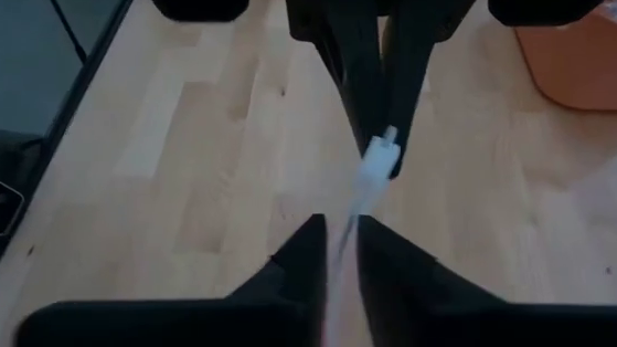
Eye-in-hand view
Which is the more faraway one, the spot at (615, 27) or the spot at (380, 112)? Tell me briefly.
The spot at (615, 27) is the farther one.
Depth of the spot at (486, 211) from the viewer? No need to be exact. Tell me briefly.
Close to 35 centimeters.
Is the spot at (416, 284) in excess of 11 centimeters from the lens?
No
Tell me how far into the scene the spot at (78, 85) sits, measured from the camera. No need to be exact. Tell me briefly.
Roughly 43 centimeters.
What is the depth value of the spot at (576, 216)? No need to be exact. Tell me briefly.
Looks like 35 centimeters.
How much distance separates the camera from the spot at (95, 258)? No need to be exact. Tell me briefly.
It's 33 centimeters away.
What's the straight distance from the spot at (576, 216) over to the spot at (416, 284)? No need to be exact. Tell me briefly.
My estimate is 38 centimeters.
